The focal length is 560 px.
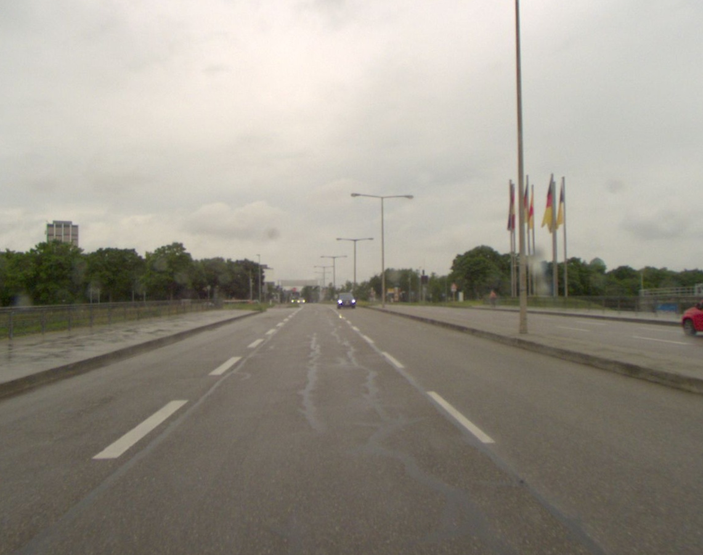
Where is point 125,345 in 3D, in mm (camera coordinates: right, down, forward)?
(-7037, 2107, 16763)

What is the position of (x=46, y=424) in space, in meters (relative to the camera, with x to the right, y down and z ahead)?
(-4.28, 2.04, 7.46)

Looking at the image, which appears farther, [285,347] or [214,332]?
[214,332]

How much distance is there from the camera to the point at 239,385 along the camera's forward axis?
10.5 metres

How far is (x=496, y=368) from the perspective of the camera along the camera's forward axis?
11.9 metres

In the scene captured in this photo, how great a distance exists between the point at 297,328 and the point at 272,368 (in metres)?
14.3

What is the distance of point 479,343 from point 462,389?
27.3 feet

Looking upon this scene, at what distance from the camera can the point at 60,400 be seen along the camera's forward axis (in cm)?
937

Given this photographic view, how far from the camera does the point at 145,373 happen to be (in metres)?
12.3

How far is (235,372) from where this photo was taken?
12077mm

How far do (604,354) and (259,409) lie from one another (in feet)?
25.9

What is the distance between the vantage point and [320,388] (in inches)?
385

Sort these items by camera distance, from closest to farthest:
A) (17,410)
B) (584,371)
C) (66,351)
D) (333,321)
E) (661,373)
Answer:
(17,410), (661,373), (584,371), (66,351), (333,321)

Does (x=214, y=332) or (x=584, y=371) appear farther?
(x=214, y=332)

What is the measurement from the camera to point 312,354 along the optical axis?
16.2 m

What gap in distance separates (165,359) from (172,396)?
5.94m

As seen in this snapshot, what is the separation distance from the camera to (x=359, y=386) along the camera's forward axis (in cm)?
1004

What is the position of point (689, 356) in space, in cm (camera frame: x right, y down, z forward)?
(815, 194, 1429)

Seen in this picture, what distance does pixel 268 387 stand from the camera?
1016 centimetres

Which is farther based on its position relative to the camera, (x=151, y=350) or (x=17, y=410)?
(x=151, y=350)

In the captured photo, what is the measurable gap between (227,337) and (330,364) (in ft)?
34.2

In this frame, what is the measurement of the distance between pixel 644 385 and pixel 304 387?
5.56 meters

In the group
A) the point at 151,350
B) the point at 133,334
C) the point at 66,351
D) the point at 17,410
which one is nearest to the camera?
the point at 17,410
